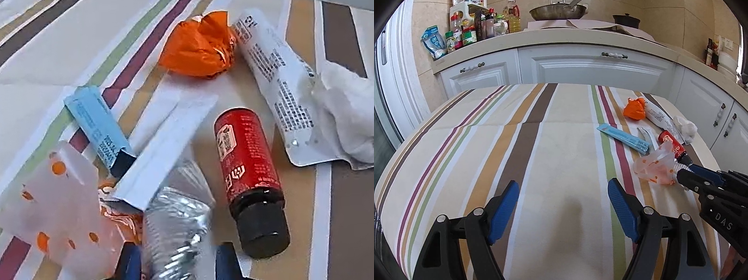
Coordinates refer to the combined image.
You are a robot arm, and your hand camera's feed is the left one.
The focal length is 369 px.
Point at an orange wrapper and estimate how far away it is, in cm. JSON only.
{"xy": [199, 46], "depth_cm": 20.8}
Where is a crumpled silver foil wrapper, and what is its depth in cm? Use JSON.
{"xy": [178, 248], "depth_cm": 13.1}
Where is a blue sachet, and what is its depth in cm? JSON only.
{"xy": [97, 127], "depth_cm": 19.4}
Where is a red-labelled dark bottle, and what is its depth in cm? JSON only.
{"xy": [250, 171], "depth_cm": 14.9}
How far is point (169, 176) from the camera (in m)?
0.16
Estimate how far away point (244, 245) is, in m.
0.14
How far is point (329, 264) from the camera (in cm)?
13.8
